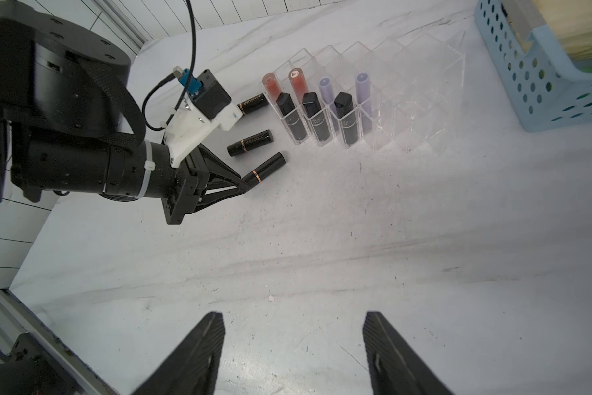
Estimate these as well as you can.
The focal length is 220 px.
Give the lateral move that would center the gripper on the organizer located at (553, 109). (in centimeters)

Approximately 24.8 centimeters to the right.

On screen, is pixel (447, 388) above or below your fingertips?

Pixel (447, 388) appears below the fingertips in the image.

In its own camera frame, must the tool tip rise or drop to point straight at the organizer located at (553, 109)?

Up, in its own frame.

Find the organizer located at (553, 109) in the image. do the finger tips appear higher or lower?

The finger tips are lower in the image.

